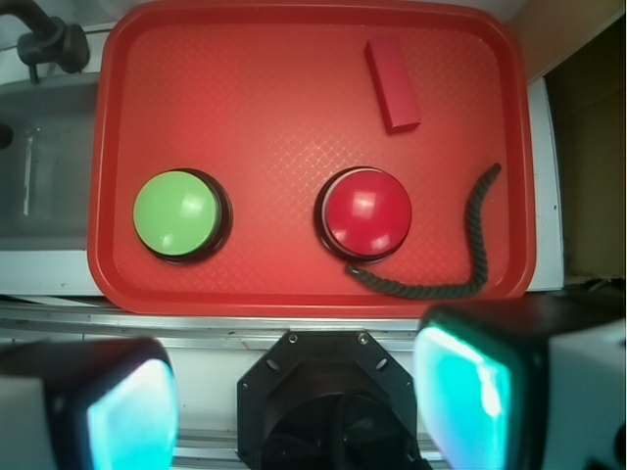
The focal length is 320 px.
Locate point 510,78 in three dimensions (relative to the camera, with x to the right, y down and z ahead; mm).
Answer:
(200, -151, 286)

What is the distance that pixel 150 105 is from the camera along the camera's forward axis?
0.960 ft

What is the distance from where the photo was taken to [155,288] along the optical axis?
0.284 m

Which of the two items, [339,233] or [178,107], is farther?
[178,107]

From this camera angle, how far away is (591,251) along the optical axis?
27.7cm

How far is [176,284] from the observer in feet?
0.933

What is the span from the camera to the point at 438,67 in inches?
11.53

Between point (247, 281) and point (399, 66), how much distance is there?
233 millimetres

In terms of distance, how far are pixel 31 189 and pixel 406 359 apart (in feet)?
1.237

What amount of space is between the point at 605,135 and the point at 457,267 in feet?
0.583

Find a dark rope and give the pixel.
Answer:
(478, 257)

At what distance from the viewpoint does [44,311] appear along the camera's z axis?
28.2 centimetres

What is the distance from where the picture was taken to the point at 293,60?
0.973ft

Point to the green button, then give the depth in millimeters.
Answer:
(176,214), 255 millimeters

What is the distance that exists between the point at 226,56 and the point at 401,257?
0.246 m

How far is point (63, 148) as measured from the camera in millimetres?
293

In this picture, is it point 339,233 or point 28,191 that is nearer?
point 339,233

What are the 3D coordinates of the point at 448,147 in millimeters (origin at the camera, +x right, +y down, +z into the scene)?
(137, -84, 289)

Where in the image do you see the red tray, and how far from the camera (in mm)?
(265, 78), 295 mm

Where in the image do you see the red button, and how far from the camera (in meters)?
(368,214), 0.252 meters
